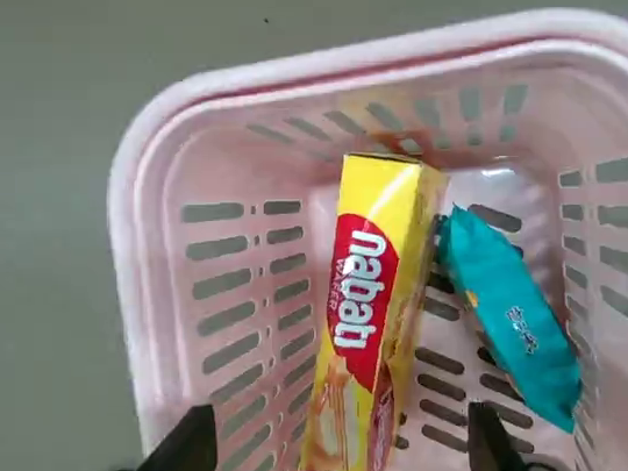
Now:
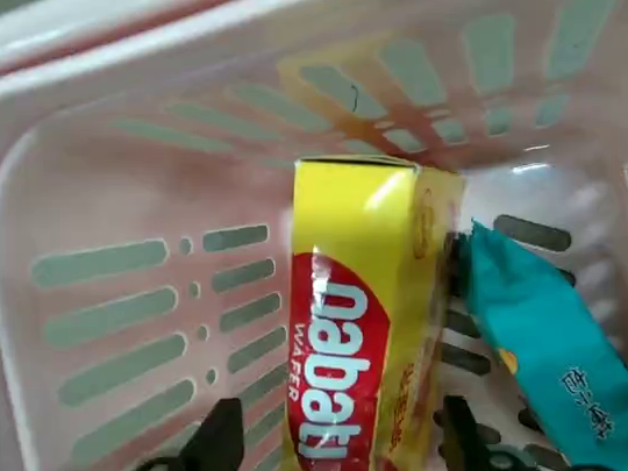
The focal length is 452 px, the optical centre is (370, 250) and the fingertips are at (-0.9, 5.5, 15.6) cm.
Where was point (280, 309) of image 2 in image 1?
[306, 263]
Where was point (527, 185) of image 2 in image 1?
[492, 183]
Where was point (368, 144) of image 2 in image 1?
[385, 147]
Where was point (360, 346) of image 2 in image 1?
[379, 274]
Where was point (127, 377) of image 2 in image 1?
[221, 290]
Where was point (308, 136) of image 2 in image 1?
[349, 141]
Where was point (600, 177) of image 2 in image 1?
[543, 181]
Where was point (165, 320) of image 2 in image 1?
[241, 257]
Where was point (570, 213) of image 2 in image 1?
[521, 205]
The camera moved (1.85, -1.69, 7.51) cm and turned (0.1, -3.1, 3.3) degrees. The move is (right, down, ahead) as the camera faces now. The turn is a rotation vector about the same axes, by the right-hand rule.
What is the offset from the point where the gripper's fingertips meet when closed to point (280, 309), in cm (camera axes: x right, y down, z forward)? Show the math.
Match in image 1: (306, 263)
Lens distortion: small
Corrected for the turn = (306, 263) rotated by (-0.1, 3.1, -3.3) degrees = (332, 267)
Shift in x = 332 − 280 = 52 px
Pixels from centre = 332 − 370 = -38 px
Depth = (focal length × move right − pixels from centre × move ahead) / shift = (452 × 1.85 − (-38) × 7.51) / 52 = (836.2 − (-285.38)) / 52 = 1121.58 / 52 = 21.6 cm
Right of the camera = (x − centre x) × depth / focal length = (280 − 370) × 21.6 / 452 = -4.3 cm
Down from the camera = (y − centre y) × depth / focal length = (309 − 250) × 21.6 / 452 = 2.8 cm
From the fingertips = (right, down, depth) − fingertips = (-4.3, 2.8, 21.6) − (-0.9, 5.5, 15.6) = (-3.4, -2.7, 6.0) cm
Between the fingers? no
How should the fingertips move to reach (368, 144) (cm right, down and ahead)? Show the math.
Match in image 1: (385, 147)
Lens distortion: small
Corrected for the turn = (385, 147) rotated by (-0.1, 3.1, -3.3) degrees = (404, 146)
Shift in x = 404 − 368 = 36 px
Pixels from centre = 404 − 370 = 34 px
Depth = (focal length × move right − pixels from centre × move ahead) / shift = (452 × 1.85 − 34 × 7.51) / 36 = (836.2 − 255.34) / 36 = 580.86 / 36 = 16.1 cm
Right of the camera = (x − centre x) × depth / focal length = (368 − 370) × 16.1 / 452 = -0.1 cm
Down from the camera = (y − centre y) × depth / focal length = (144 − 250) × 16.1 / 452 = -3.8 cm
From the fingertips = (right, down, depth) − fingertips = (-0.1, -3.8, 16.1) − (-0.9, 5.5, 15.6) = (0.8, -9.3, 0.5) cm
Between the fingers? no
